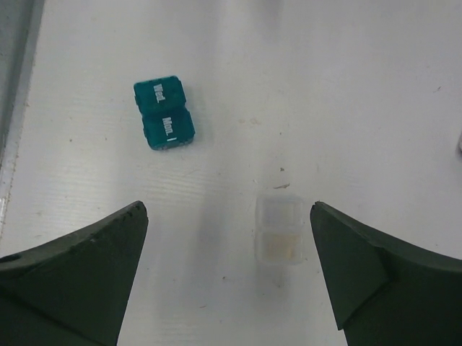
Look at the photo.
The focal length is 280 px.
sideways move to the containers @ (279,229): 4.5 cm right
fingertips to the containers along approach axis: 4.5 cm
